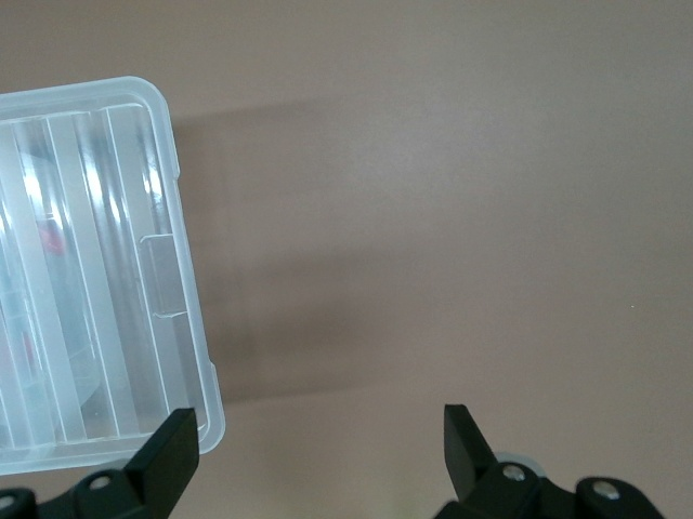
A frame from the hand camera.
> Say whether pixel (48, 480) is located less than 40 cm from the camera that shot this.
No.
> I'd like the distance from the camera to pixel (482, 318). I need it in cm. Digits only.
59.9
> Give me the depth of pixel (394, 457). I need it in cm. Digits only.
63.3
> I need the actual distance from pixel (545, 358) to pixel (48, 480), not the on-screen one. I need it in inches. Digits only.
30.0
